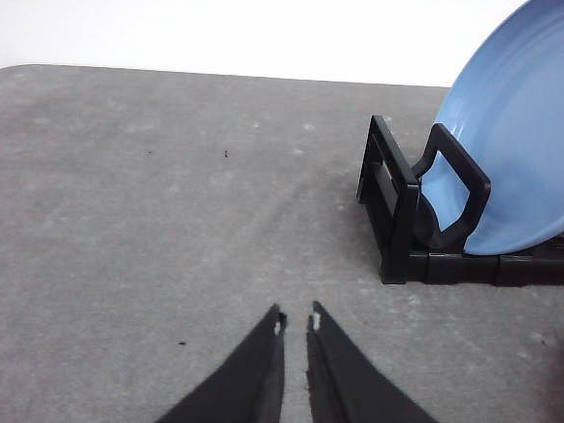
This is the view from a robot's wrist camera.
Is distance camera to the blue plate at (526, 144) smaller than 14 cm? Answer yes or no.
no

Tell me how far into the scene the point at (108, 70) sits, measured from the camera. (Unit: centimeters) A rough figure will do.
roughly 69 cm

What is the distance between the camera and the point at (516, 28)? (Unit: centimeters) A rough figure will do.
roughly 34 cm

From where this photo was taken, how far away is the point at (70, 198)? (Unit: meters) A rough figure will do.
roughly 0.38 m

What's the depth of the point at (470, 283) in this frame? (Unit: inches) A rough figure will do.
roughly 12 in

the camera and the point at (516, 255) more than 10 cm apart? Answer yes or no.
yes

